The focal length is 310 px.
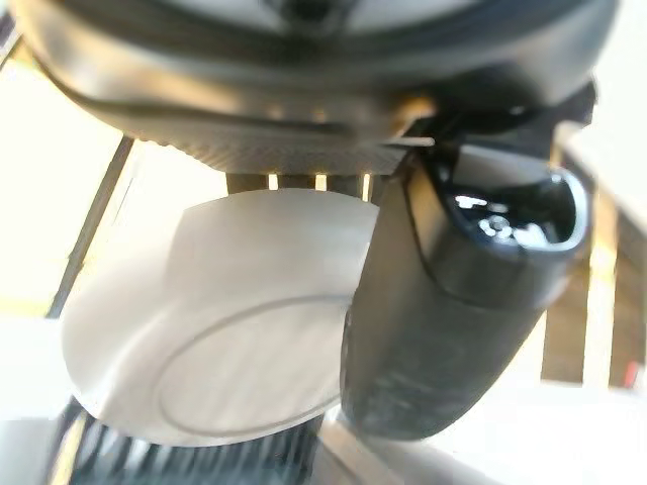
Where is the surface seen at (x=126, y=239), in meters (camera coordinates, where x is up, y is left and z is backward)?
(0.006, 0.073, -0.106)

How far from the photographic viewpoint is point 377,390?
75mm

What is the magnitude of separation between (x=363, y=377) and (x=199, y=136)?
0.220 ft

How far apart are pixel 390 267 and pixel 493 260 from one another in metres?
0.019

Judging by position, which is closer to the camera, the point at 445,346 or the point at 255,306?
the point at 445,346

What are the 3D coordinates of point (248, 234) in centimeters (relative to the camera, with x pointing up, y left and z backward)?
(0.7, 2.9, -10.0)

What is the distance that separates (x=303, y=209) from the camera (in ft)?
0.333

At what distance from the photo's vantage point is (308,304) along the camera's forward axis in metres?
0.107

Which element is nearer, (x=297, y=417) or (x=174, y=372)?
(x=174, y=372)

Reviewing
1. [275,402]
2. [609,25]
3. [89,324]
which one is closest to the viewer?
[609,25]

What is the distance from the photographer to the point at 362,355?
0.074 metres

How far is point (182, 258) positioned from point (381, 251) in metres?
0.070

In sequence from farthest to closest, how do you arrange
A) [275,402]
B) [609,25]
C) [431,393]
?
[275,402] → [431,393] → [609,25]

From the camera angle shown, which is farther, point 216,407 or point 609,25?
point 216,407

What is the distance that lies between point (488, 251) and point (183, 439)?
15.1cm

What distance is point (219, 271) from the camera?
9.9cm

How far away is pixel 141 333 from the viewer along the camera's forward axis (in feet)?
0.330

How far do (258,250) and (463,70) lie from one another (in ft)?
0.244

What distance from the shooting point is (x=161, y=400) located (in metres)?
0.117

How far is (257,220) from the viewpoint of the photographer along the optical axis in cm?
10.1

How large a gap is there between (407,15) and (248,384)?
0.447ft

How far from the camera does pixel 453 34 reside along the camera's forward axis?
46mm

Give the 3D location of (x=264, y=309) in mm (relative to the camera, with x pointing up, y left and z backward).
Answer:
(-18, 26, -107)
